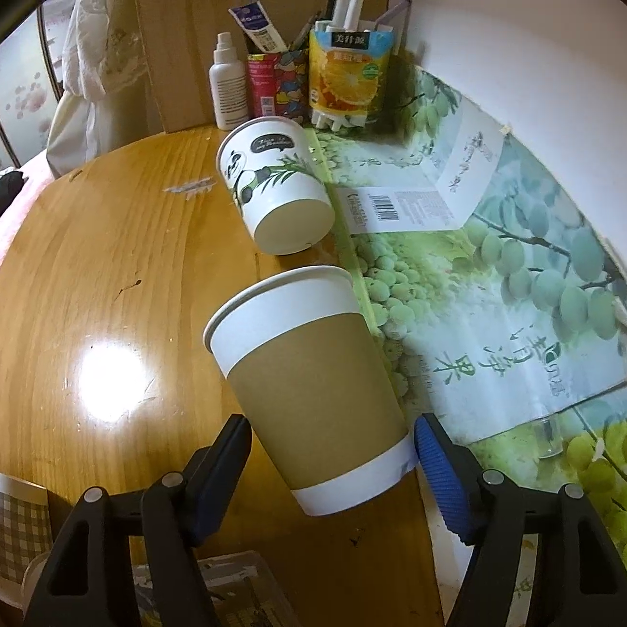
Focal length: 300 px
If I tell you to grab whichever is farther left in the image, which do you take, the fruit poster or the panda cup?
The panda cup
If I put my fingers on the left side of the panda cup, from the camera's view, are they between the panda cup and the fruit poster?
No
